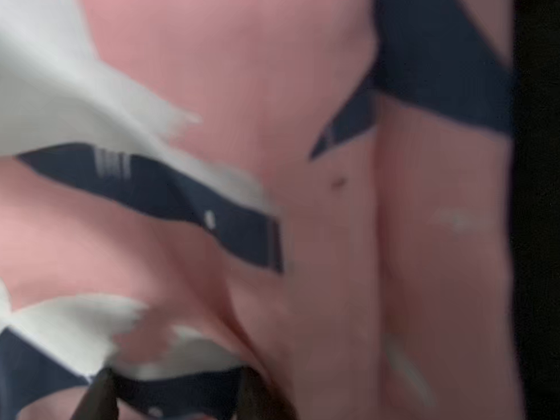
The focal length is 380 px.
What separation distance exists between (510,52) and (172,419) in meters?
0.096

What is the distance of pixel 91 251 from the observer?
82 millimetres

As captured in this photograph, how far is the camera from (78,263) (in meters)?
0.083

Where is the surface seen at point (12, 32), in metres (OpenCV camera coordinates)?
(-0.052, -0.033, 0.063)

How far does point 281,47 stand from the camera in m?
0.060

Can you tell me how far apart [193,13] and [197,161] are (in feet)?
0.084

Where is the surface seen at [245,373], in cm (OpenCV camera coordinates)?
(-0.9, 3.4, 9.1)

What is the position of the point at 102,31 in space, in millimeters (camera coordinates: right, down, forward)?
(-32, -30, 61)

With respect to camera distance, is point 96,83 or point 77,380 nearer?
point 96,83

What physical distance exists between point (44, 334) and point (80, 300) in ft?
0.049

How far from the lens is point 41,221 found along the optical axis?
0.255 feet

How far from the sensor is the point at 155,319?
0.088m

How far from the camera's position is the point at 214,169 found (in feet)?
0.238

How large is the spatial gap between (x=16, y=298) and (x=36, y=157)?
36 millimetres

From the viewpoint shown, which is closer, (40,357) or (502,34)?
(502,34)

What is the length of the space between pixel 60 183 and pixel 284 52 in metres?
0.056

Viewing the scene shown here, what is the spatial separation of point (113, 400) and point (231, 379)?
1.06 inches

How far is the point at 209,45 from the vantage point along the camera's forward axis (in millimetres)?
60

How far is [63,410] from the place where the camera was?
10.0cm

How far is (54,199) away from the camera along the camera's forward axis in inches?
3.06

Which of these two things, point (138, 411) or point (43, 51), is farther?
point (138, 411)
